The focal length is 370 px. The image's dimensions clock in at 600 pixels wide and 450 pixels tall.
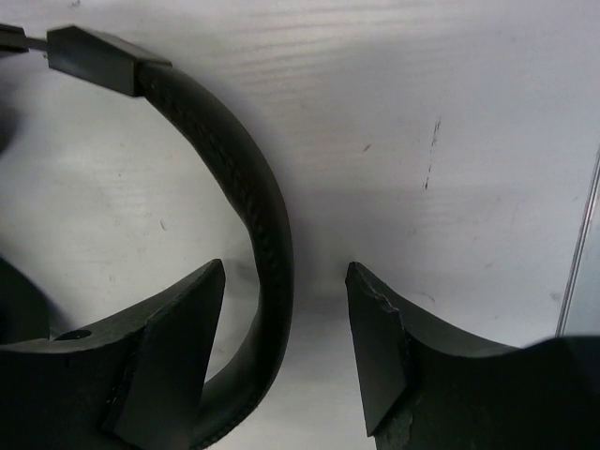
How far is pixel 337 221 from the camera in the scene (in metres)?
0.14

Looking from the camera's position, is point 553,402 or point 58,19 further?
point 58,19

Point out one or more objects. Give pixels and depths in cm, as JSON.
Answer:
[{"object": "headband", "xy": [253, 178], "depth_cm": 10.3}]

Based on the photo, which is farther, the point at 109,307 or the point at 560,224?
the point at 109,307

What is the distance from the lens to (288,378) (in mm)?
176

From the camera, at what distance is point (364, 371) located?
11.2 centimetres

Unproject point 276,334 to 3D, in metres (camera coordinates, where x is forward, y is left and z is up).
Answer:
(0.121, 0.008, -0.034)

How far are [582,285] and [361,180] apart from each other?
3.87 inches

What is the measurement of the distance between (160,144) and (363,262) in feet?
0.30

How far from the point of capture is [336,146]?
0.13 m

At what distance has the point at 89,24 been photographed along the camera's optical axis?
4.95 inches

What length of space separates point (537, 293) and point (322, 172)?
0.320 feet

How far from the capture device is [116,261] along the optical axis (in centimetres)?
16.3

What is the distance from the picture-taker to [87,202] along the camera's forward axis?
0.502 feet

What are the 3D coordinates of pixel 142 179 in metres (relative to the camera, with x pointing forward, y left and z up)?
(0.146, 0.063, 0.020)

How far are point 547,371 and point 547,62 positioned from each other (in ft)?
0.38

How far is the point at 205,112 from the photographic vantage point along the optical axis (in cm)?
10.1

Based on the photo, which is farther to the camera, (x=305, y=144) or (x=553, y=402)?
(x=305, y=144)
